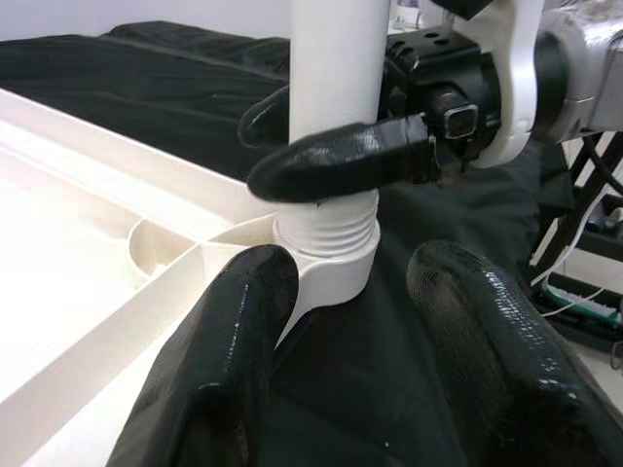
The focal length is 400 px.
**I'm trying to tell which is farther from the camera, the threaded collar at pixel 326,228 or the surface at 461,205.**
It would be the surface at 461,205.

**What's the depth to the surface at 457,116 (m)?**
Its depth is about 0.145 m.

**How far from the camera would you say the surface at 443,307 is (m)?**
The surface at 443,307 sits about 0.079 m away.

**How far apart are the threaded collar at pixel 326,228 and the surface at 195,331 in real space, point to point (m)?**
roughly 0.119 m

